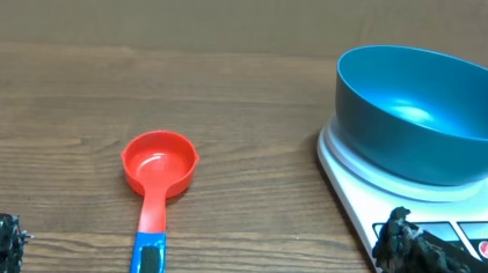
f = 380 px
> So is the blue handle closer to the fingertips, or the blue bowl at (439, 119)?
The blue handle
> Left of the end effector or right of it, where's the scoop at (159, 155)?
Left
> I need the distance between the fingertips and the white scale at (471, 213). In metres, please. No need to be exact.
0.31 m
> How far to go forward till I'm level with the scoop at (159, 155) (metres)? No need to be exact.
0.23 m
